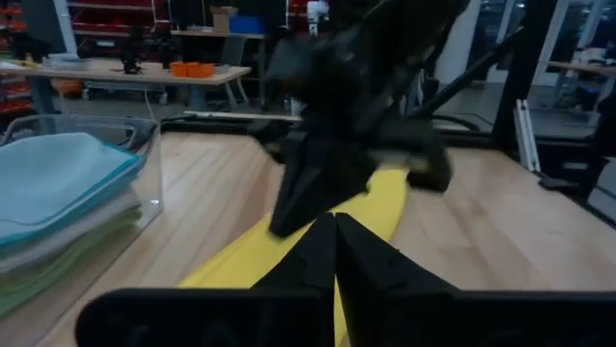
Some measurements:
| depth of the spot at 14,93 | 286.8 cm |
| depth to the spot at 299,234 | 35.8 cm |
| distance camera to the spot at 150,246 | 33.4 cm |
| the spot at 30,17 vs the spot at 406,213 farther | the spot at 30,17 |
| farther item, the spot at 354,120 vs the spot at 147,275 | the spot at 147,275 |
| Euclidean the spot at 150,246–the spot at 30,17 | 439.4 cm |
